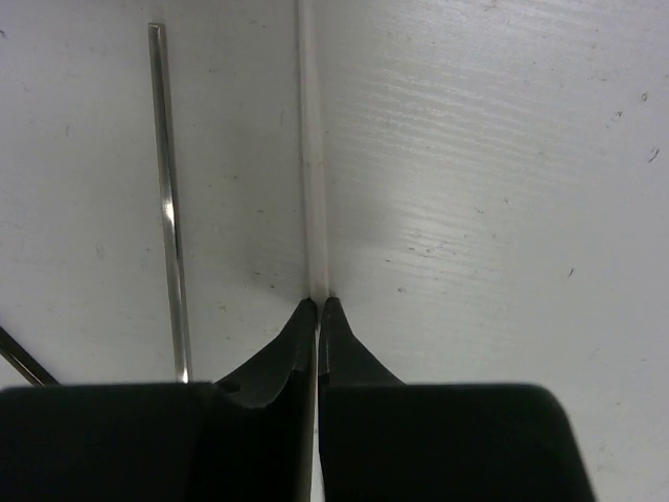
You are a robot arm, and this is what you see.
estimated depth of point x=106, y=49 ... 0.10 m
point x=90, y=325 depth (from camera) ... 0.15 m
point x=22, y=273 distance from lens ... 0.14 m
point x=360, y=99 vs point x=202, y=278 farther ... point x=202, y=278
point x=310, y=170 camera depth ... 0.12 m
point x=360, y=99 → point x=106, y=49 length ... 0.07 m
